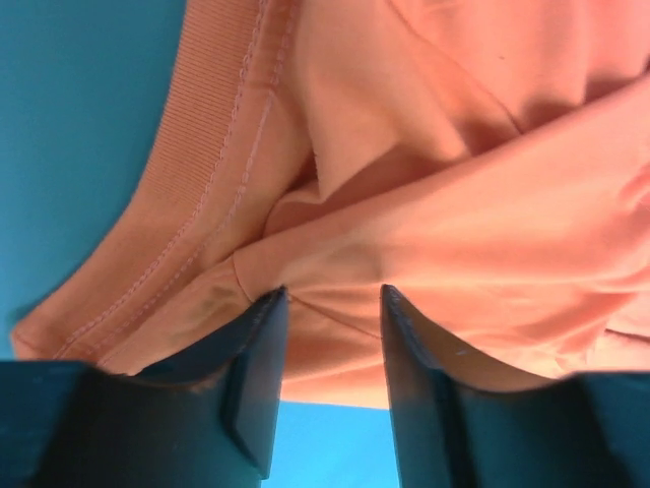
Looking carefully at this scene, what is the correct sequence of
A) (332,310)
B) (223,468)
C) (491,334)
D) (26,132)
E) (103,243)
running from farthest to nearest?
(491,334), (332,310), (103,243), (26,132), (223,468)

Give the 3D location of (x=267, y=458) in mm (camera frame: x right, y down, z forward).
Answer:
(-17, 57, 106)

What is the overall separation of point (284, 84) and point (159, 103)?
0.112 ft

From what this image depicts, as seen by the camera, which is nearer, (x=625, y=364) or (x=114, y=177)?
(x=114, y=177)

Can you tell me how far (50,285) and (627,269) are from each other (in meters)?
0.239

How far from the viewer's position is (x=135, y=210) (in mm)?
119

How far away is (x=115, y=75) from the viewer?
9.9 centimetres

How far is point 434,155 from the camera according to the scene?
0.121 m

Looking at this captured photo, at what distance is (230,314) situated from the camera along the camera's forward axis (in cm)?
13.7

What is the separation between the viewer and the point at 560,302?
0.637ft

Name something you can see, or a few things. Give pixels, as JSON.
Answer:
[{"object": "ribbed collar band", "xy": [208, 153]}]

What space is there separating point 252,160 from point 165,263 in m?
0.049

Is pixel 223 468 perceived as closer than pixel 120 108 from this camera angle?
Yes

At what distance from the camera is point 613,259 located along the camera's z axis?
17.6 cm

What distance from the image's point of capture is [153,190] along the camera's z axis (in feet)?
0.373

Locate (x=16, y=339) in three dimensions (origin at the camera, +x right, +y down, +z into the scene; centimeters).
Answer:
(-10.6, 3.2, 13.2)

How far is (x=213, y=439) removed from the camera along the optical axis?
61 millimetres

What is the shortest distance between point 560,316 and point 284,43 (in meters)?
0.182
